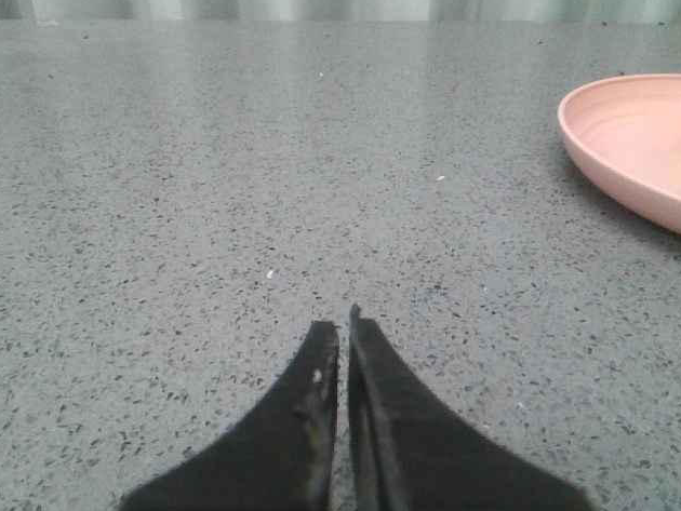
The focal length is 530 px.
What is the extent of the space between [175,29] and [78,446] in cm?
54.2

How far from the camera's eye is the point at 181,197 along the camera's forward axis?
0.915 ft

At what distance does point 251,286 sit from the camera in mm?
219

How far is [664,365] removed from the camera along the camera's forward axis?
0.601 feet

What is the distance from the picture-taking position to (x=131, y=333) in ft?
0.650

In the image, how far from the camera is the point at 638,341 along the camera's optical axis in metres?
0.192

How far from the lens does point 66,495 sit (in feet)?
0.486

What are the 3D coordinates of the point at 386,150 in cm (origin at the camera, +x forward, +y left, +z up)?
(32.5, -2.8, 6.4)

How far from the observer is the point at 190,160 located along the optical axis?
1.034ft

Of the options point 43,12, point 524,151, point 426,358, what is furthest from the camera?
point 43,12

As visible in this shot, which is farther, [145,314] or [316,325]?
[145,314]

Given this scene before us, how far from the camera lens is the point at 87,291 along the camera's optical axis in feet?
0.714

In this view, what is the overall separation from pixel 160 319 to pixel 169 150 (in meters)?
0.156

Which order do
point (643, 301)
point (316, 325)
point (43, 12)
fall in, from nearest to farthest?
point (316, 325), point (643, 301), point (43, 12)

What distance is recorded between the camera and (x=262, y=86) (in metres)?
0.427

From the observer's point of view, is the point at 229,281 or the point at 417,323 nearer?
the point at 417,323

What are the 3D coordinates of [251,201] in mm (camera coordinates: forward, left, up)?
(275, 46, 28)

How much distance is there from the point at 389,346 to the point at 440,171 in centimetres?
22.0

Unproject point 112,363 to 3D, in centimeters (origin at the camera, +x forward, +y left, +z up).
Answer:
(18.6, 7.8, -3.7)

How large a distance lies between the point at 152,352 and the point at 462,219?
152mm

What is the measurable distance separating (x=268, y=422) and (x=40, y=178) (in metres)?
0.281

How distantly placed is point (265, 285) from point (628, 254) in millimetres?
158

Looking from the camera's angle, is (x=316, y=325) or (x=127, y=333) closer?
(x=316, y=325)
